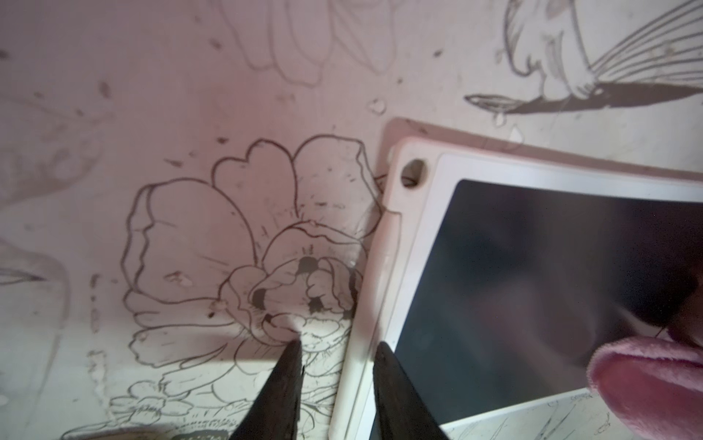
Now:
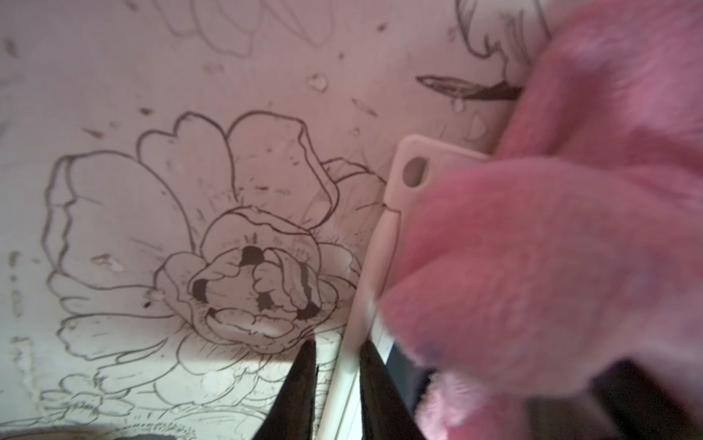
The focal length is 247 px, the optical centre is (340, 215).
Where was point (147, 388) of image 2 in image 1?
[206, 389]
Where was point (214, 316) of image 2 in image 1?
[270, 321]
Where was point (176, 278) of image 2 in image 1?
[239, 289]
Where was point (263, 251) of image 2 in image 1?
[317, 260]
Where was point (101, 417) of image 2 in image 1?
[163, 418]
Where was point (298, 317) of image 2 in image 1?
[344, 317]
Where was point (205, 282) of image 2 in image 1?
[264, 291]
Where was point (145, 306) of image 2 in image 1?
[209, 316]
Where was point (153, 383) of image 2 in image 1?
[211, 384]
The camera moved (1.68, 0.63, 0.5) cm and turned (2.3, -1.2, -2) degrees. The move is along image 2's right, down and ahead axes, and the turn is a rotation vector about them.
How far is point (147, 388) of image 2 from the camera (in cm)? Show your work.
Same point in image 1: (206, 389)
Lens distortion: small, but non-square pixels can throw off triangulation
Estimated depth ≈ 8.6 cm
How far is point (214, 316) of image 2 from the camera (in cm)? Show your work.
Same point in image 1: (270, 321)
Lens distortion: small
Corrected for the turn = (270, 321) rotated by (-2.3, 1.2, 2) degrees = (270, 330)
Shift in x = 270 − 214 = 56 px
Pixels from centre = 270 − 340 = -70 px
Depth = (focal length × move right − pixels from centre × move ahead) ÷ shift = (247 × 1.68 − (-70) × 0.5) ÷ 56 = (414.96 − (-35)) ÷ 56 = 449.96 ÷ 56 = 8.0 cm
